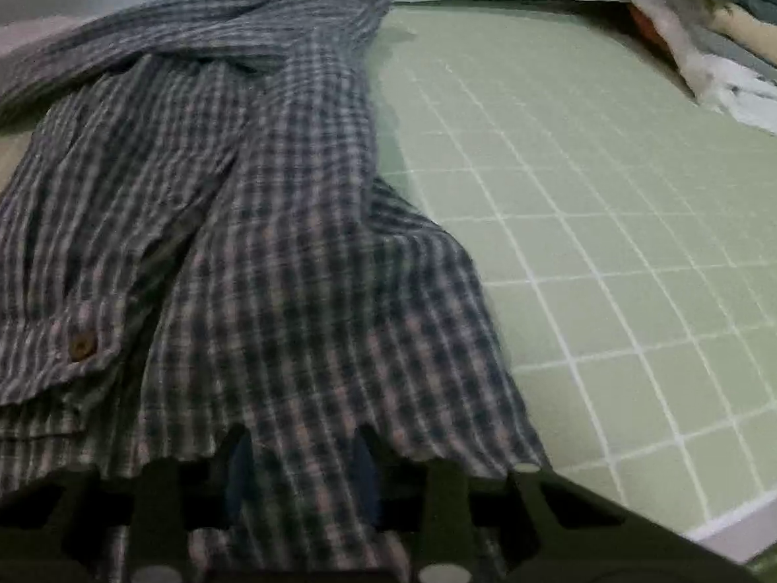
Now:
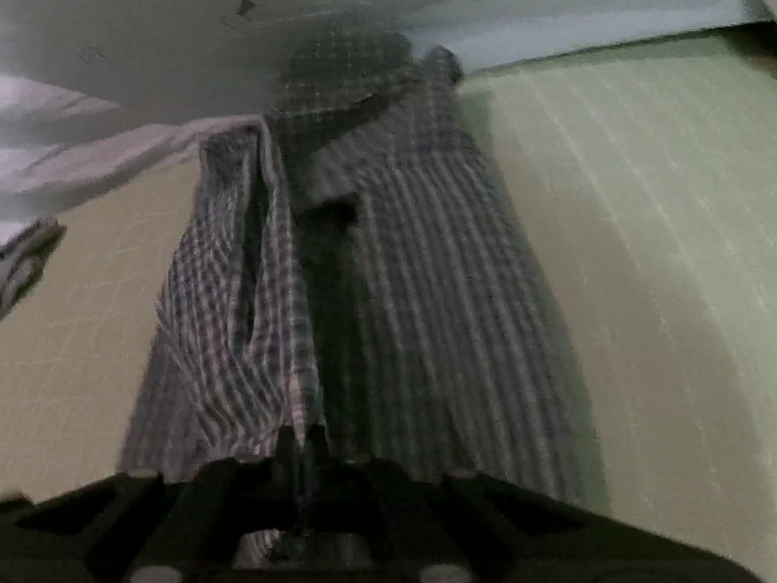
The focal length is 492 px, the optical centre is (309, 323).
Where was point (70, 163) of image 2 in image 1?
out of view
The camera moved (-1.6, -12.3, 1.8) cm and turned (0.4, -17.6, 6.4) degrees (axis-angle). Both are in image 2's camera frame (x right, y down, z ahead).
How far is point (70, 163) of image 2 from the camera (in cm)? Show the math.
Match in image 1: out of view, so can't triangulate
Depth by eye: about 59.1 cm
